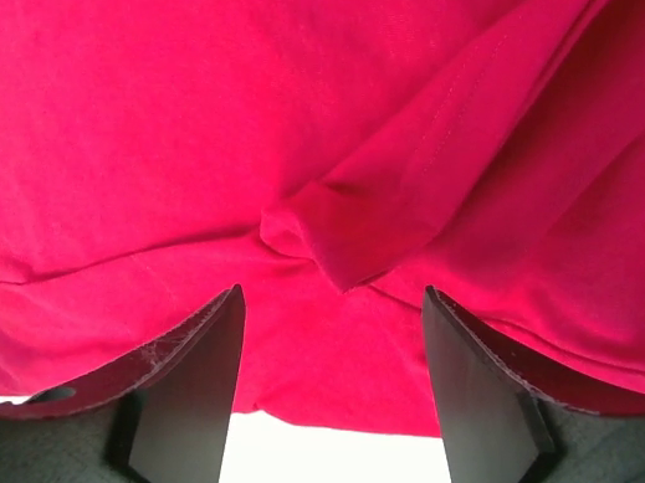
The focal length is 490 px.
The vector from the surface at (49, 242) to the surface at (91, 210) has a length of 6.0 centimeters.
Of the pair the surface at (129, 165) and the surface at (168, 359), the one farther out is the surface at (129, 165).
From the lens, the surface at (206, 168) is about 20.5 centimeters away.
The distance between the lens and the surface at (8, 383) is 40.6 centimeters.
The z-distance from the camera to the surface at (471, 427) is 9.5 centimeters.
